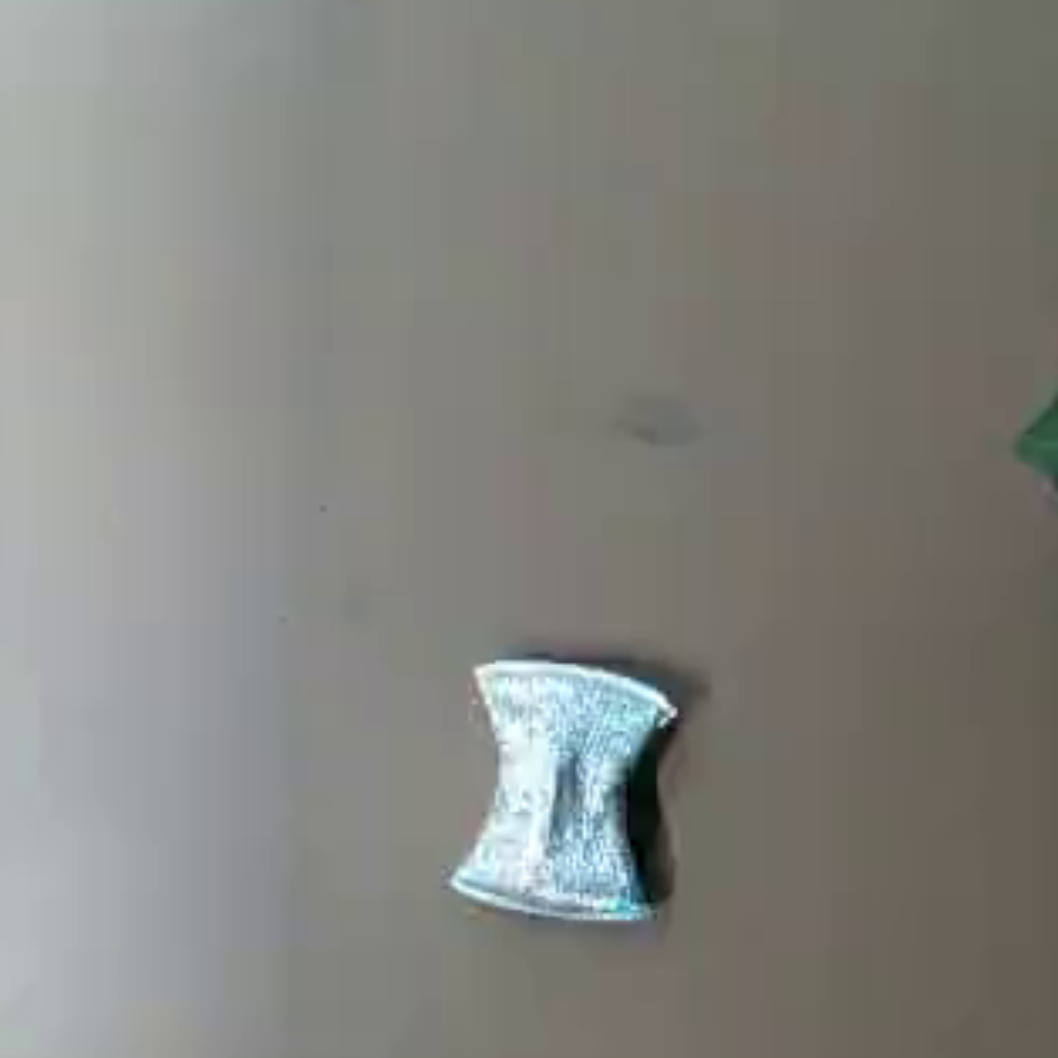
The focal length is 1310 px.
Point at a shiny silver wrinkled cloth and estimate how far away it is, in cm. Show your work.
Position in the image: (577, 726)
Edge pixels: (549, 914), (579, 666)
Size in pixels = √((579 - 549)² + (914 - 666)²) = 250 px
Physical size ≈ 11.7 cm
Distance = focal length × physical size / size in pixels = 1310 × 11.7 / 250 = 61.3 cm
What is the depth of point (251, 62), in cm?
59.3
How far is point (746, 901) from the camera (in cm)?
62.2
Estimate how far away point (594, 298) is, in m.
0.60
